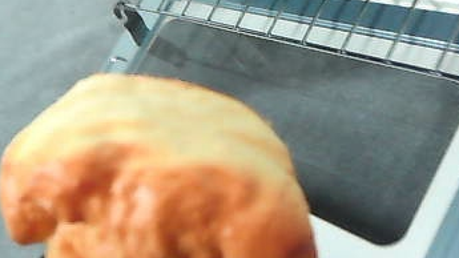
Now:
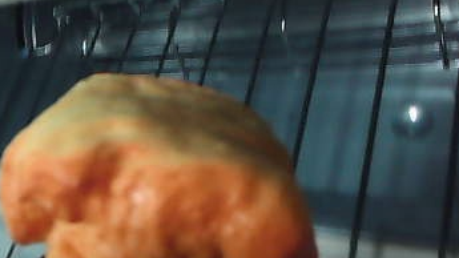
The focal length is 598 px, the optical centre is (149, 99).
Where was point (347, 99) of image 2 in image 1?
out of view
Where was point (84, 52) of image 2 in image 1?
out of view
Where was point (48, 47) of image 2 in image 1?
out of view
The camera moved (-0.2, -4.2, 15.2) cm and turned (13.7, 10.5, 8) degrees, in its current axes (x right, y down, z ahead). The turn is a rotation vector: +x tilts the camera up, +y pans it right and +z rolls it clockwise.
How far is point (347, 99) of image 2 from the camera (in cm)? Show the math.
Same point in image 1: out of view, so can't triangulate
Estimated depth ≈ 26.2 cm
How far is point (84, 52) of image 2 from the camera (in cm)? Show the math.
Same point in image 1: out of view, so can't triangulate
Estimated depth ≈ 33.5 cm
